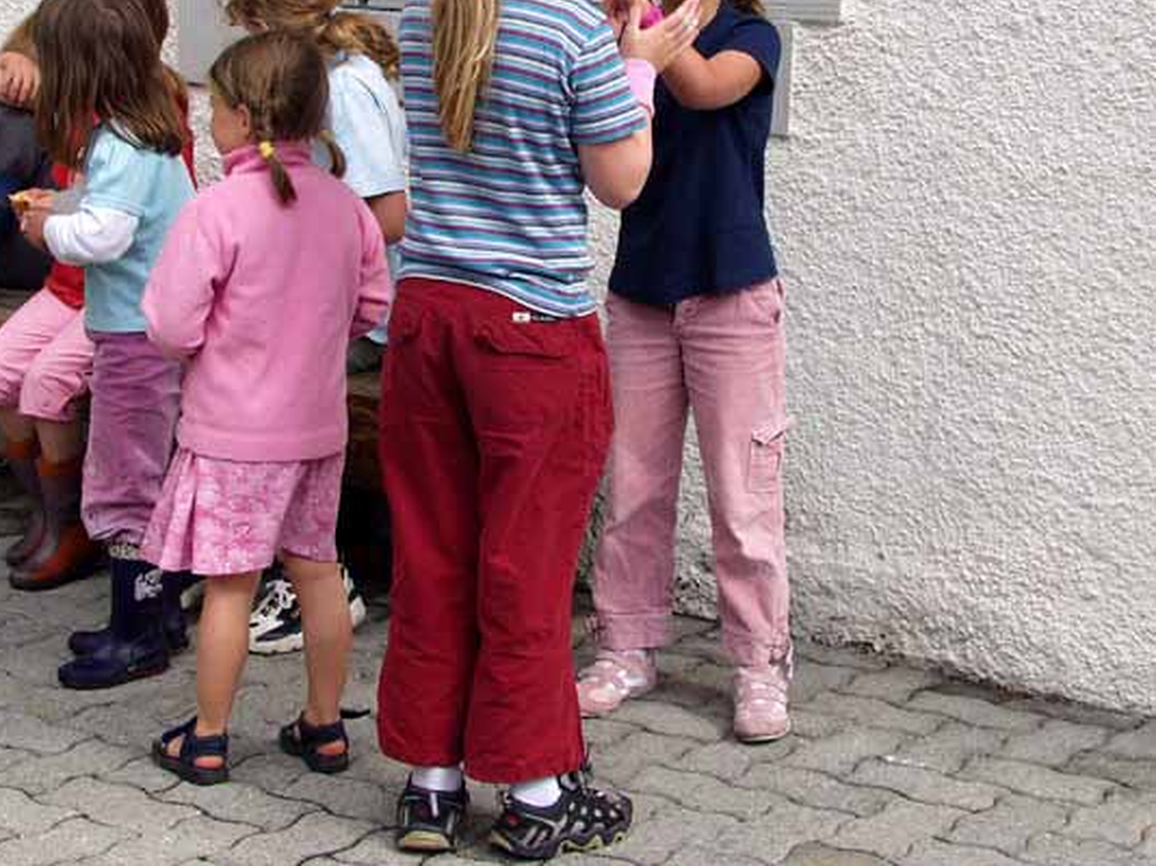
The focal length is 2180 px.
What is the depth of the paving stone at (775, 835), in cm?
375.0
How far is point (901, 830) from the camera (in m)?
3.762
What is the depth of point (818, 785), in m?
3.945
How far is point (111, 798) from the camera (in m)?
3.898
